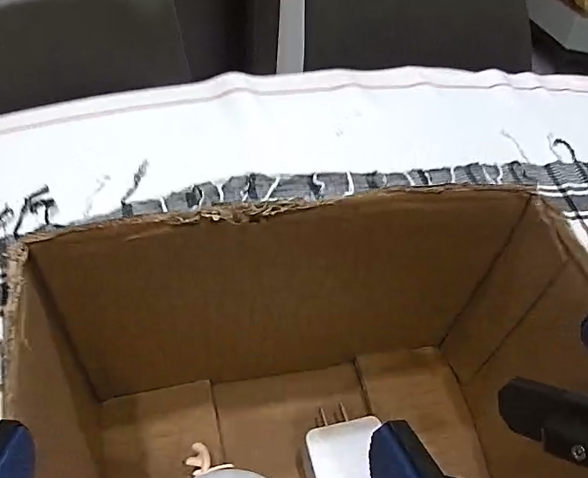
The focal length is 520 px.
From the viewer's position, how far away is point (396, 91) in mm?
565

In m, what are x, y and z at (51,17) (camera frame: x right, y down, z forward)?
(-0.241, -0.239, 0.460)

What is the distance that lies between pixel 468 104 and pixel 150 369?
1.567 feet

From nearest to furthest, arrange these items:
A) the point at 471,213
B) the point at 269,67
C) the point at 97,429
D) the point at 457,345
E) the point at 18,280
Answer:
1. the point at 18,280
2. the point at 471,213
3. the point at 97,429
4. the point at 457,345
5. the point at 269,67

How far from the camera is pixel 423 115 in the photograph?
0.537 meters

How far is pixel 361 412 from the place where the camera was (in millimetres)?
293

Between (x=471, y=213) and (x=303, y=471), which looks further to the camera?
(x=303, y=471)

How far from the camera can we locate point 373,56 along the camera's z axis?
623 millimetres

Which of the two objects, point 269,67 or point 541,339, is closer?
point 541,339

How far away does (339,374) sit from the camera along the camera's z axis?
0.308m

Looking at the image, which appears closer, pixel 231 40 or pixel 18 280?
pixel 18 280

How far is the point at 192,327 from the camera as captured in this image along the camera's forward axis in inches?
9.50

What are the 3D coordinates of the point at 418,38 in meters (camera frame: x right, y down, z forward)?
(0.171, -0.265, 0.634)

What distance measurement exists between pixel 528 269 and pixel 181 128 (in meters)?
0.344

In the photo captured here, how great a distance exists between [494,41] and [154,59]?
47.6cm

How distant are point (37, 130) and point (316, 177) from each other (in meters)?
0.277

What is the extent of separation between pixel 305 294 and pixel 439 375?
0.418ft

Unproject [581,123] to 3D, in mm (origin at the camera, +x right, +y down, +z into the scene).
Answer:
(384, -158, 594)

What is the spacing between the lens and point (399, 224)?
0.723ft

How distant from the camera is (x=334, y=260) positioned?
9.01 inches

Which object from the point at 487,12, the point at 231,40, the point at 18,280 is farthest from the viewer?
the point at 231,40

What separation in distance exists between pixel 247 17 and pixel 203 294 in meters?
1.346

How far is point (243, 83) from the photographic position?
1.757 feet
